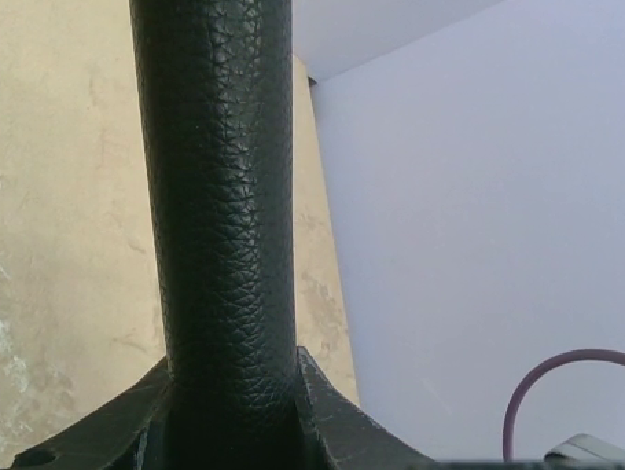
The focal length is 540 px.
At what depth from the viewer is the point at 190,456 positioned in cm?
9.0

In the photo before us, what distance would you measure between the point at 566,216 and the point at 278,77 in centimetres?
72.2

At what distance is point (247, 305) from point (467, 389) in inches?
27.90

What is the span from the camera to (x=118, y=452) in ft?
0.236

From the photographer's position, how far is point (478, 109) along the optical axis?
0.809 metres

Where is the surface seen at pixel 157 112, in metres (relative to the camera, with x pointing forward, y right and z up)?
(0.080, -0.023, 0.018)

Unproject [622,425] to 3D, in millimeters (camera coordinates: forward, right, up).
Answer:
(640, 367, -226)

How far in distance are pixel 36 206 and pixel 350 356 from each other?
0.505 m

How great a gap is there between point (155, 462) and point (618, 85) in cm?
80.8

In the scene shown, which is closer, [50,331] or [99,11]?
[50,331]

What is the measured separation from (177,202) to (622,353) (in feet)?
2.345

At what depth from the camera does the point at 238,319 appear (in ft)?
0.272

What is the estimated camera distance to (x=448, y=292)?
0.769 metres

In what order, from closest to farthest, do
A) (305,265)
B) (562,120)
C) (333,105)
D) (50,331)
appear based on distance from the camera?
1. (50,331)
2. (305,265)
3. (562,120)
4. (333,105)

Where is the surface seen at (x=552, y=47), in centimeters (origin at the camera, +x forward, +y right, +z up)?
(78.1, 33.1, 25.8)

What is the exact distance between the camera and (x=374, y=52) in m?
0.898

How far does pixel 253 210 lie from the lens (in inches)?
3.23

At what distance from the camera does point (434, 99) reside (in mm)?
845

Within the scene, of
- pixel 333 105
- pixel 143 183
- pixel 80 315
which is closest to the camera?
pixel 80 315

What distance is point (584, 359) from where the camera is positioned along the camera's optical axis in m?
0.675

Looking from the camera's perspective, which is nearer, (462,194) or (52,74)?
(52,74)

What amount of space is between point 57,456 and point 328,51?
2.842ft

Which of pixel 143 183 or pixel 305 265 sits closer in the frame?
pixel 143 183
